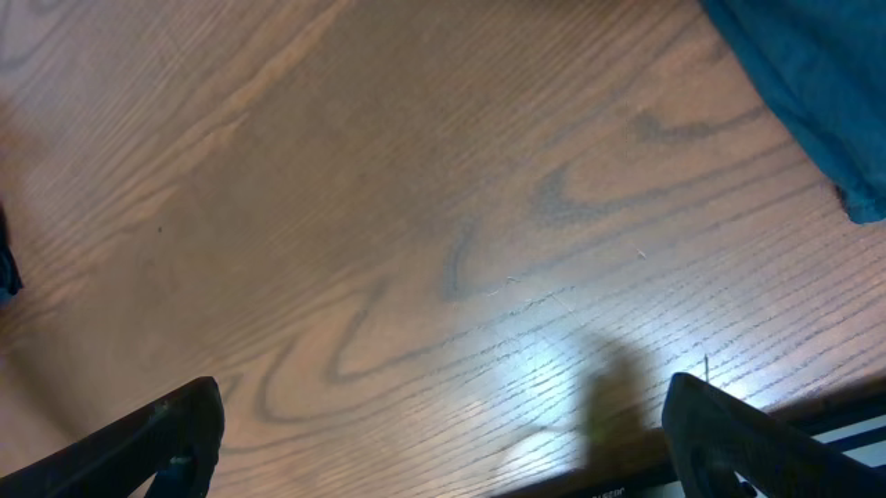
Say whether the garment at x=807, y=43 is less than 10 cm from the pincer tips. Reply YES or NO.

NO.

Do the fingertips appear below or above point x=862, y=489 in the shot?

Above.

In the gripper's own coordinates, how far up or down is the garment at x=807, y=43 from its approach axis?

Up by 7.1 cm.

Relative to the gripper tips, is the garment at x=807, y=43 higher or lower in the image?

Higher.

